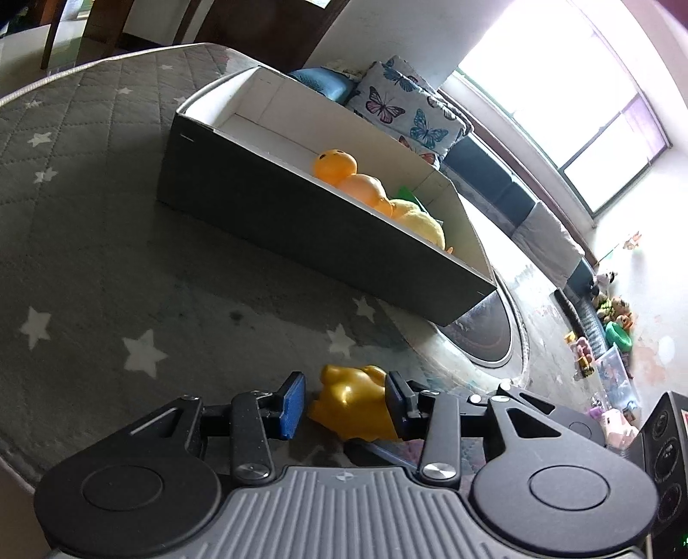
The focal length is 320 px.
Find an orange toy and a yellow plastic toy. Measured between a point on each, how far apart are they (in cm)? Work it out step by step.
Orange toy: at (333, 165), depth ≈ 26.9 cm
Yellow plastic toy: at (349, 406), depth ≈ 14.8 cm
Offset across the image ≈ 17.3 cm
Depth offset = 26.9 - 14.8 = 12.1 cm
Straight-line distance = √(offset across the image² + depth offset²) = √(17.3² + 12.1²) = 21.1 cm
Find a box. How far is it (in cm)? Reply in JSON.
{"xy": [242, 115], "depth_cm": 30.4}
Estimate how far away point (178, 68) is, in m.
0.326
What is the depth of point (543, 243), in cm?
182.9
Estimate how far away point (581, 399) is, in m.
0.454
